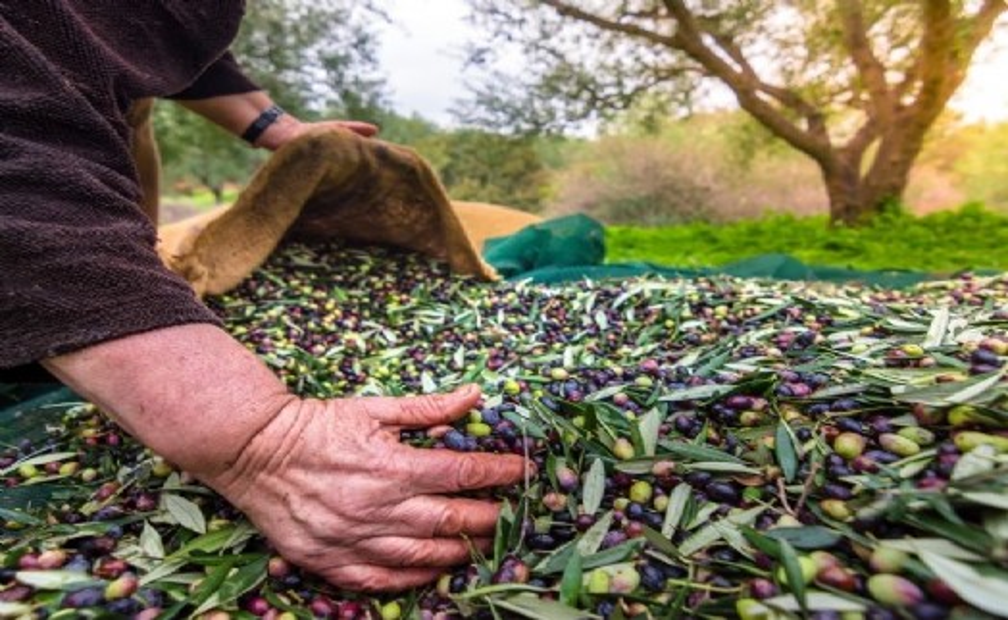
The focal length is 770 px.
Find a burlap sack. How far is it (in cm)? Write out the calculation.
Position in the image: (335, 210)
Edges: (162, 230), (535, 218)
Size in pixels = √((535 − 162)² + (230 − 218)²) = 373 px
Actual size ≈ 75.0 cm
Depth = focal length × actual size / size in pixels = 770 × 75.0 / 373 = 154.8 cm
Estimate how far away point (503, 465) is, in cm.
81.8
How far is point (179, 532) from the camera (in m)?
0.82
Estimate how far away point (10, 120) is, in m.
0.78
